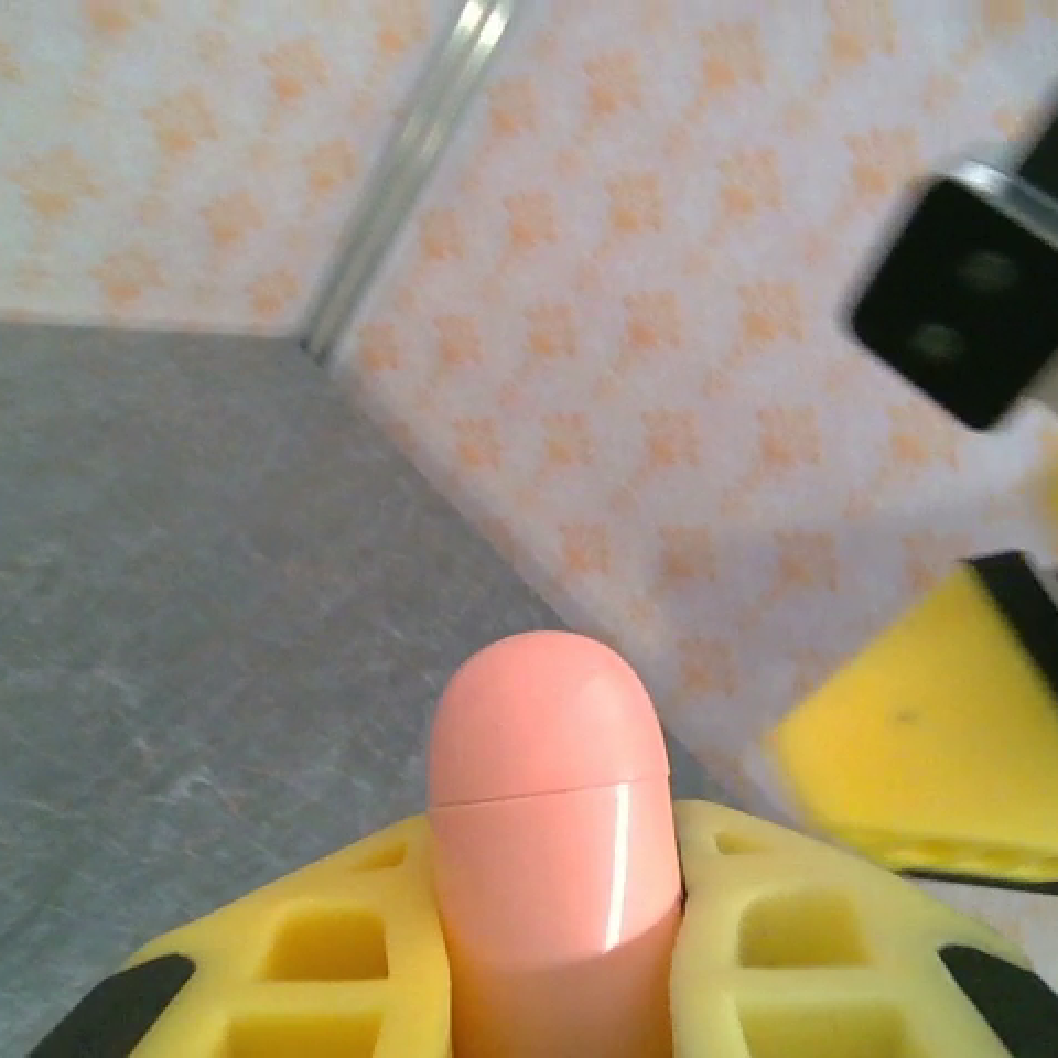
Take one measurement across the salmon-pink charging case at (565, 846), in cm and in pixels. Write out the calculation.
True span ≈ 1.9 cm
Endpoints: (434, 859), (674, 837)
Span in the image = √((674 − 434)² + (859 − 837)²) = 241 px
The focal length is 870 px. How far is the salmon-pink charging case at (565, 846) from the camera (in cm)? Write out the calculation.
Depth = focal length × true span / span in the image = 870 × 1.9 / 241 = 6.9 cm
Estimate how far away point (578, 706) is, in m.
0.070
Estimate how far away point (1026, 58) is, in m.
0.541
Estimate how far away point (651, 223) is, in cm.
67.6
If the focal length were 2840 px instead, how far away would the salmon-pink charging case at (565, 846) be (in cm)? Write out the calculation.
Depth = focal length × true span / span in the image = 2840 × 1.9 / 241 = 22.4 cm
